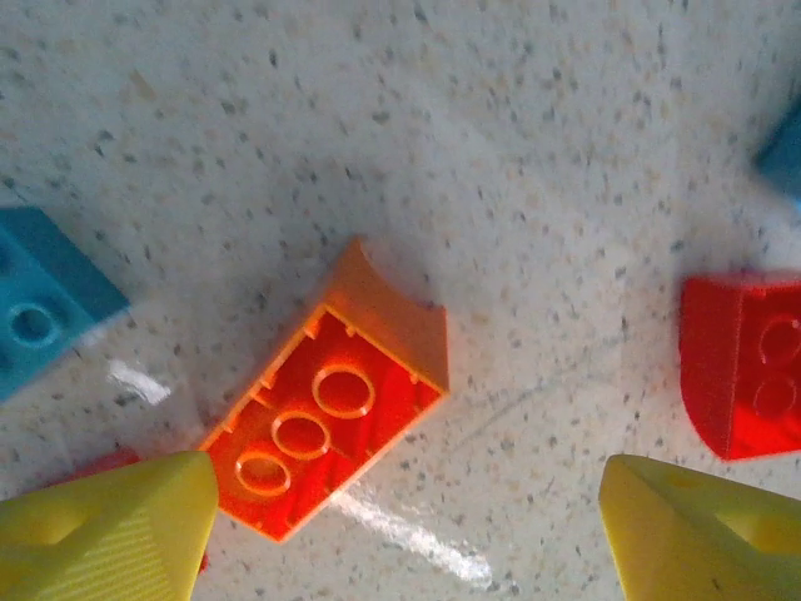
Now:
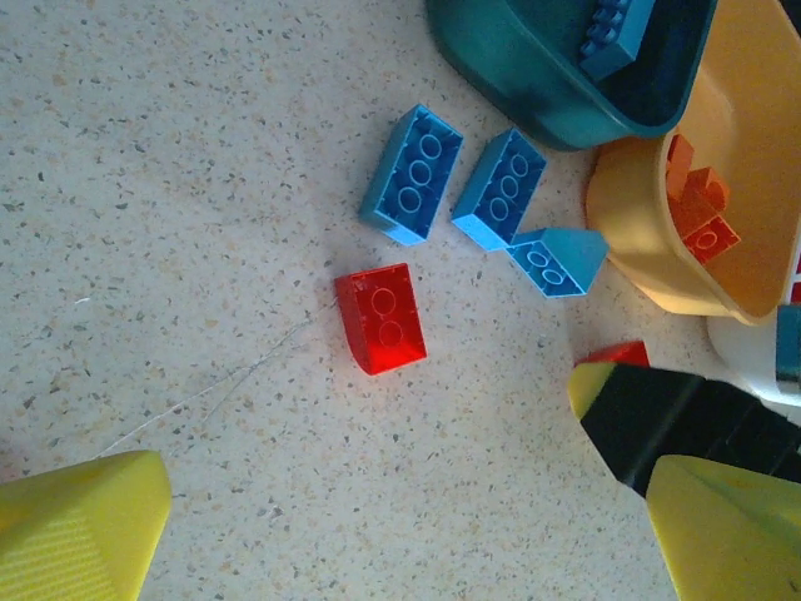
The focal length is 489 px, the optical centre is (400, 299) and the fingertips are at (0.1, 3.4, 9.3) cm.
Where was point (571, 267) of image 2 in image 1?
out of view
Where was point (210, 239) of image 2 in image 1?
[503, 186]
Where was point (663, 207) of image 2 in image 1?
out of view
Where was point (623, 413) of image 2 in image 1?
out of view
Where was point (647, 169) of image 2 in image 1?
out of view
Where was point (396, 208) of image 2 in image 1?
out of view
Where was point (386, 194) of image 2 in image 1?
out of view
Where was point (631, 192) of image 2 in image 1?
out of view
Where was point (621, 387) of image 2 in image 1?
out of view
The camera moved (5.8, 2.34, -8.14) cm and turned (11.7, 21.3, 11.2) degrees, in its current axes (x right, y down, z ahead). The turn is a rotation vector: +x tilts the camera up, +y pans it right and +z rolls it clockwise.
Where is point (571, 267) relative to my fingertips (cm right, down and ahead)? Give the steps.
Same point in image 1: out of view, so can't triangulate
Estimated depth: about 28.2 cm
Right of the camera = (x - centre x) * depth / focal length = (571 - 400) * 28.2 / 489 = 9.9 cm
Down from the camera = (y - centre y) * depth / focal length = (267 - 299) * 28.2 / 489 = -1.8 cm
From the fingertips = (right, down, depth) - fingertips = (9.9, -1.8, 28.2) - (0.1, 3.4, 9.3) = (9.8, -5.2, 18.9) cm
Is that point where the fingertips would close? no
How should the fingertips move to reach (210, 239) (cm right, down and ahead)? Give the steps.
Same point in image 1: (503, 186)
Lens distortion: small
Corrected for the turn = (503, 186) rotated by (-11.7, -21.3, -11.2) degrees = (306, 289)
Parallax in x = 306 - 210 = 96 px
Pixels from centre = 306 - 400 = -94 px
Depth = (focal length * move right - pixels from centre * move ahead) / parallax = (489 * 5.8 - (-94) * (-8.14)) / 96 = (2836.2 - 765.16) / 96 = 2071.04 / 96 = 21.6 cm
Right of the camera = (x - centre x) * depth / focal length = (210 - 400) * 21.6 / 489 = -8.4 cm
Down from the camera = (y - centre y) * depth / focal length = (239 - 299) * 21.6 / 489 = -2.7 cm
From the fingertips = (right, down, depth) - fingertips = (-8.4, -2.7, 21.6) - (0.1, 3.4, 9.3) = (-8.5, -6.1, 12.3) cm
Is that point where the fingertips would close? no
